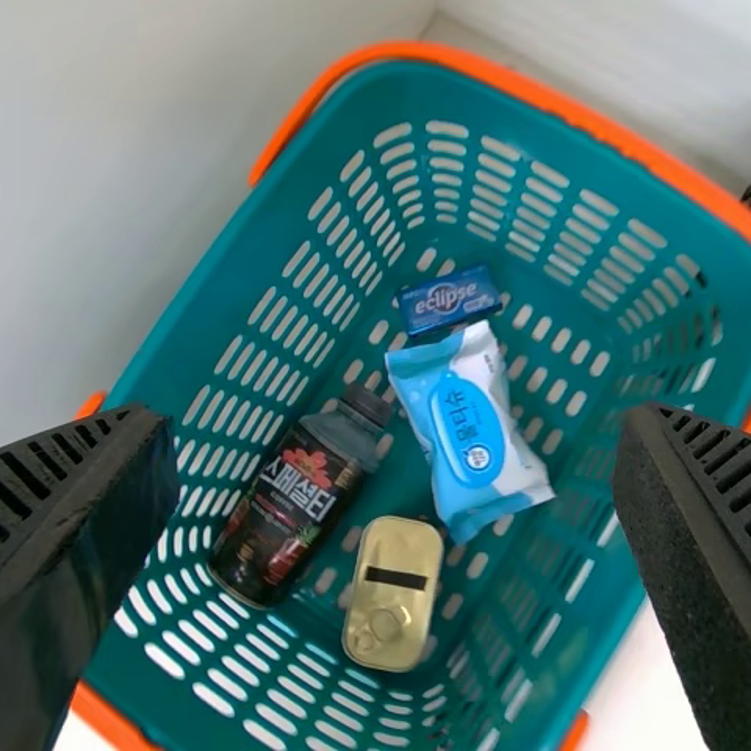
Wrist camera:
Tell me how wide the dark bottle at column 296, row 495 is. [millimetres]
approximately 59 millimetres
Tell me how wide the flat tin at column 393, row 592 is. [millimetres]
approximately 59 millimetres
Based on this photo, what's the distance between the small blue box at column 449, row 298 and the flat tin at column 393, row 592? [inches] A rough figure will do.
approximately 9 inches
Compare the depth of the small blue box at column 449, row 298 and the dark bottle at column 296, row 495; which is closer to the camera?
the dark bottle
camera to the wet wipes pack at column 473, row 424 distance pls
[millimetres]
approximately 420 millimetres
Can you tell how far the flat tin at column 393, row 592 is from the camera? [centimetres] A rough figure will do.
approximately 42 centimetres
